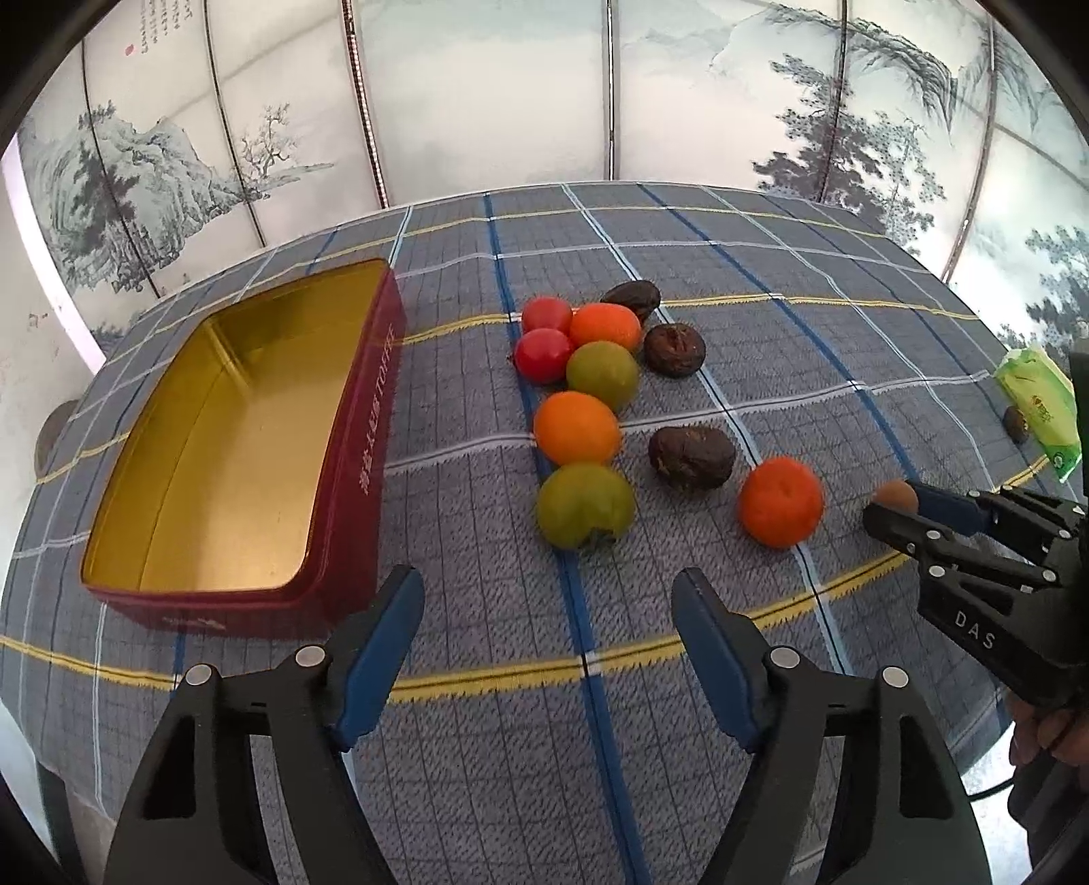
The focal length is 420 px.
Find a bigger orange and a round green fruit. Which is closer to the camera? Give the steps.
Bigger orange: pixel (576, 428), depth ~ 17.2 cm
Round green fruit: pixel (584, 505), depth ~ 14.8 cm
Compare the depths: 14.8 < 17.2
Closer: round green fruit
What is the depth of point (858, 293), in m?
0.302
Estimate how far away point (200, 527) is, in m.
0.178
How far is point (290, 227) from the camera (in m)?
0.812
